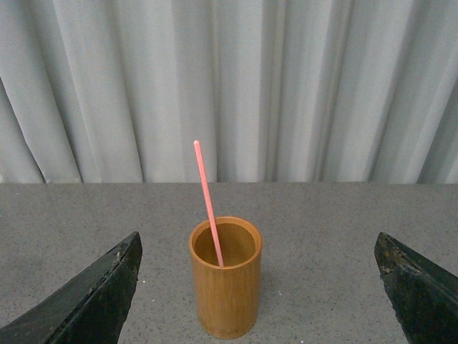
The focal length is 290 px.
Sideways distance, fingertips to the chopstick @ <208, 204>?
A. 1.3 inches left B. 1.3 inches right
A.
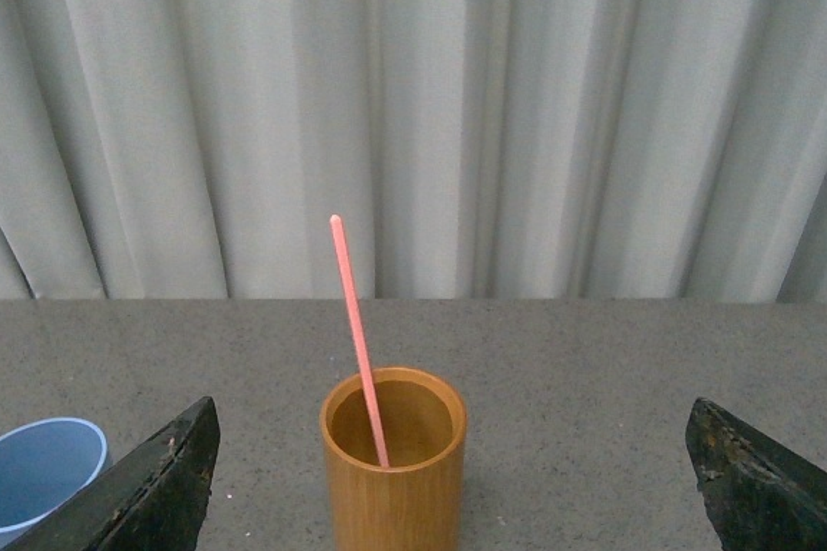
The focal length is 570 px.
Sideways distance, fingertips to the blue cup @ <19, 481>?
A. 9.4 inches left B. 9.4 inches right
A.
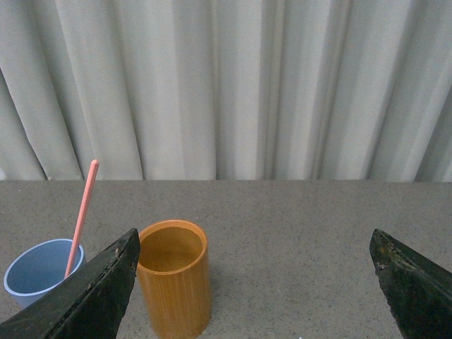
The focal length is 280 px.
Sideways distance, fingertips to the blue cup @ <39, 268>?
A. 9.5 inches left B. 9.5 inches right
A.
